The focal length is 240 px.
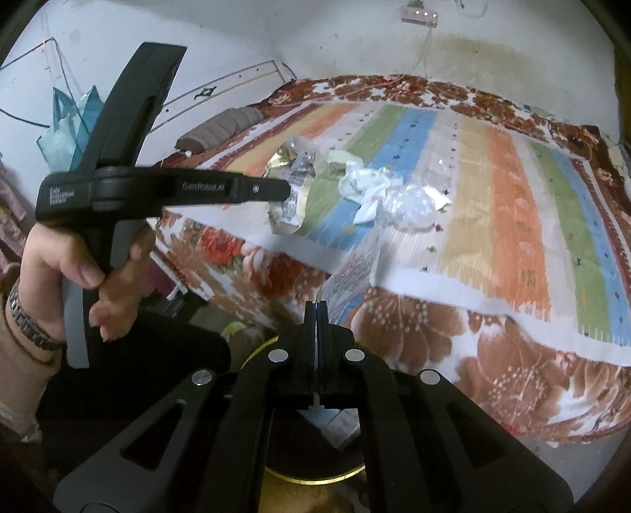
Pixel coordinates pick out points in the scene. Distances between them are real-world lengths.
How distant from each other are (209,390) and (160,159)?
44.51 inches

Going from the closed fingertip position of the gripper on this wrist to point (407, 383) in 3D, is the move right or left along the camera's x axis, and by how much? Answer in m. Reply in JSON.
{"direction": "right", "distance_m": 0.031}

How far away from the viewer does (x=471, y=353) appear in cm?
24.2

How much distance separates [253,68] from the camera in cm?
115.3

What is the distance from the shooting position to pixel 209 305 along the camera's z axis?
105.2cm

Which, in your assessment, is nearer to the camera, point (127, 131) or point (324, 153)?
point (127, 131)

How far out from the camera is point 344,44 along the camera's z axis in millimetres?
1002

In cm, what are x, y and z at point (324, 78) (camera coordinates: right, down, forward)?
(7.2, -107.5, 124.9)

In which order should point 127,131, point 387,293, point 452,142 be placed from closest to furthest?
point 127,131 < point 387,293 < point 452,142

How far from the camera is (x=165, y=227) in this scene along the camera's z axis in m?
0.582

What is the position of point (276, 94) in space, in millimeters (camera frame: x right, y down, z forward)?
(-222, -931, 1229)

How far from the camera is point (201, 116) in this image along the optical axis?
1.019m

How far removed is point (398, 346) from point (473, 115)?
3.209ft

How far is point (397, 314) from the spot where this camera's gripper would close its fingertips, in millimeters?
210

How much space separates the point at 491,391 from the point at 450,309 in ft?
0.464

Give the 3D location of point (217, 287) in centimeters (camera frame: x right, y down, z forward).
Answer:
(-26.3, 10.4, 62.3)

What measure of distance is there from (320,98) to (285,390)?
1303mm

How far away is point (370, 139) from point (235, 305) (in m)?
0.628

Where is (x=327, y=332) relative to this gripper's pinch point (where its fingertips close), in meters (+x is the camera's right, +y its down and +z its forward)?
(0.005, -0.001, -0.030)

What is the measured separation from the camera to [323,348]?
0.294ft

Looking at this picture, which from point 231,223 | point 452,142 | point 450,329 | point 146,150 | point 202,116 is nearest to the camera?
point 450,329

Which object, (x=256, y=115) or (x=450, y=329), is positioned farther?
(x=256, y=115)

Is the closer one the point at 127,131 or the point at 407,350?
the point at 127,131

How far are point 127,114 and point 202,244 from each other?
1.465 feet

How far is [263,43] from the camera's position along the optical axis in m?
1.136

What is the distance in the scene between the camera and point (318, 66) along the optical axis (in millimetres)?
1200

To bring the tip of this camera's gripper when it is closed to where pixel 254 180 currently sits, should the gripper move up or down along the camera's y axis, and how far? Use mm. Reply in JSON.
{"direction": "up", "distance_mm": 86}
